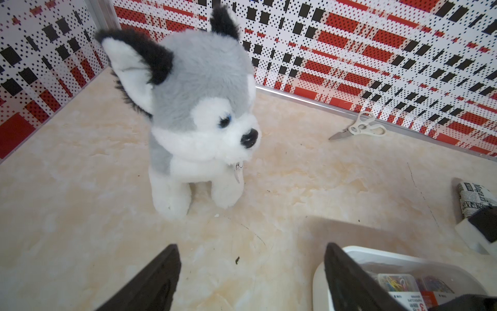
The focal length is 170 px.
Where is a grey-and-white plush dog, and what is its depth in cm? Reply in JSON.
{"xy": [187, 78], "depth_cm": 12.1}
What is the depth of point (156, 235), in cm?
24.9
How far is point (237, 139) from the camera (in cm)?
15.9
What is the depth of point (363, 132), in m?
0.454
